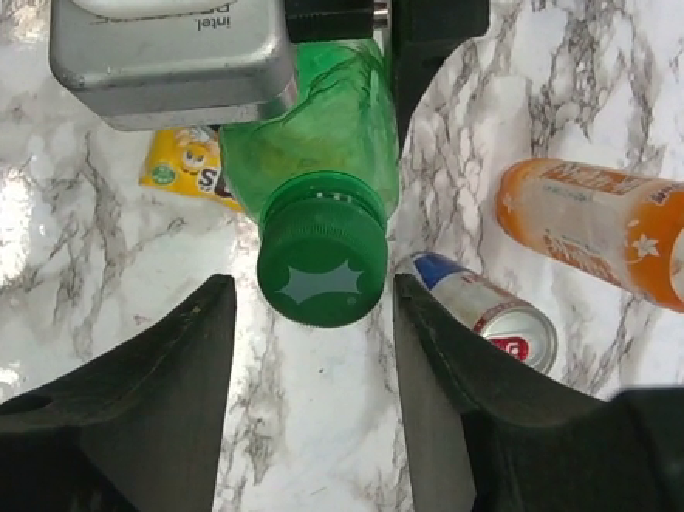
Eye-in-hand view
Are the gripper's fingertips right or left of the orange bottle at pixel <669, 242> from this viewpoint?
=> left
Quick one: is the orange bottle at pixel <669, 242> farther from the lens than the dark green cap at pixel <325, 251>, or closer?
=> farther
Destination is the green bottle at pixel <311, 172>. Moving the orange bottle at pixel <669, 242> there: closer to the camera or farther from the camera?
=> closer
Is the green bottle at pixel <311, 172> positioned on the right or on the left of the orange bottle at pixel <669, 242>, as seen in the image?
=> left
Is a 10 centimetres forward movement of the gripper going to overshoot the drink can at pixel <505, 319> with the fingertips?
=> yep
